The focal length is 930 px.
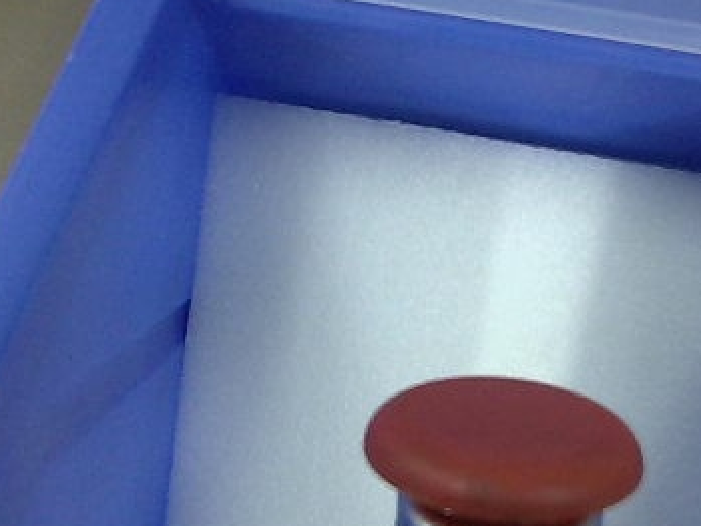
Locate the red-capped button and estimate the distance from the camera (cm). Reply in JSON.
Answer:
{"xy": [505, 446], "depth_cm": 13.4}

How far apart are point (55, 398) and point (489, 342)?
11.2 cm

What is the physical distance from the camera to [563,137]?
220 millimetres

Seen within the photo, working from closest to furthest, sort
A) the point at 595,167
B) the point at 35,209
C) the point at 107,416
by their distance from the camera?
the point at 35,209 → the point at 107,416 → the point at 595,167

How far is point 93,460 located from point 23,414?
3.9 cm

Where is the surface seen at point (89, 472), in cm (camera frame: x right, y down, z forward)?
(-4.9, 4.0, 18.0)

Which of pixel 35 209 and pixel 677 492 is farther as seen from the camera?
pixel 677 492

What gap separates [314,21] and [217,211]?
0.06 m

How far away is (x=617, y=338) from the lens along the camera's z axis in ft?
0.75

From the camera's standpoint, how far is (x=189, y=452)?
242 millimetres

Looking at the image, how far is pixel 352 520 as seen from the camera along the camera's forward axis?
0.24 metres

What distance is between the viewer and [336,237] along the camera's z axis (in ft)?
0.76

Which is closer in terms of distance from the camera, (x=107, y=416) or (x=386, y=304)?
(x=107, y=416)

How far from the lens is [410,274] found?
23.1 cm

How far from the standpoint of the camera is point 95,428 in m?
0.18

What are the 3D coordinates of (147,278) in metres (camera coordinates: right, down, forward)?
(-0.042, 0.003, 0.196)

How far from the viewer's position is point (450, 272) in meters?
0.23

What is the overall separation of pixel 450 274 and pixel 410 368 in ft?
0.09
